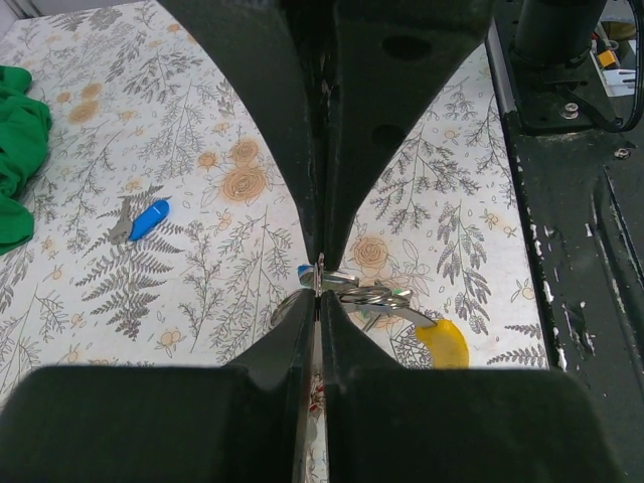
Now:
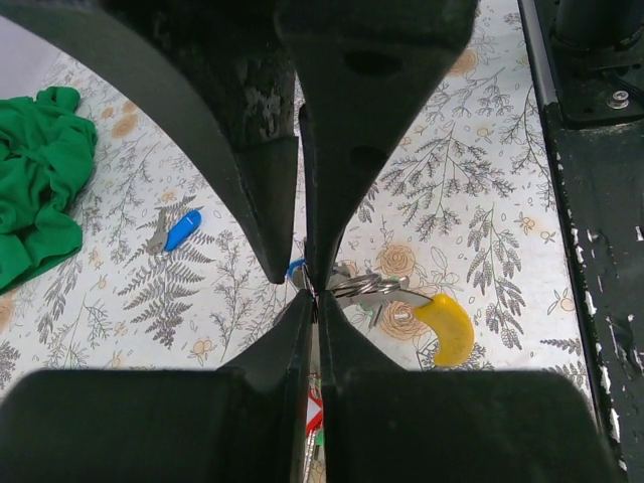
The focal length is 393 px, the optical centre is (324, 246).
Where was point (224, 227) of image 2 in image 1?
[194, 218]
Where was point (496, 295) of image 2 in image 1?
[464, 284]
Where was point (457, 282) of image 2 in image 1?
[428, 272]
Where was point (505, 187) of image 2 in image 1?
[471, 186]
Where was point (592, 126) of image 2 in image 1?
[547, 133]
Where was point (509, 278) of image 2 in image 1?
[476, 269]
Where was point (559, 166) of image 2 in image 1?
[519, 168]
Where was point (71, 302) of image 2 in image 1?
[21, 293]
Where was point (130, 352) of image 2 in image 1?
[89, 345]
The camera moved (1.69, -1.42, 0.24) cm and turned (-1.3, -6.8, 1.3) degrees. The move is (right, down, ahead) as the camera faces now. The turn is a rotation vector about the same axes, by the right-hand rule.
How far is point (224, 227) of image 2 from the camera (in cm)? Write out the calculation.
Match in image 1: (194, 218)
Lens distortion: small
Without the rotation = (194, 218) rotated by (1.3, 6.8, -1.3) degrees = (243, 212)
Disparity in x = 243 - 224 = 19 px
Pixels from centre = 243 - 324 = -81 px
Depth = (focal length * move right - pixels from centre * move ahead) / disparity = (393 * 1.69 - (-81) * 0.24) / 19 = (664.17 - (-19.44)) / 19 = 683.61 / 19 = 36.0 cm
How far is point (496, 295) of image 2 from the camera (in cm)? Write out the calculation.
Match in image 1: (464, 284)
Lens distortion: small
Without the rotation = (464, 284) rotated by (1.3, 6.8, -1.3) degrees = (520, 273)
Disparity in x = 520 - 496 = 24 px
Pixels from centre = 520 - 324 = 196 px
Depth = (focal length * move right - pixels from centre * move ahead) / disparity = (393 * 1.69 - 196 * 0.24) / 24 = (664.17 - 47.04) / 24 = 617.13 / 24 = 25.7 cm
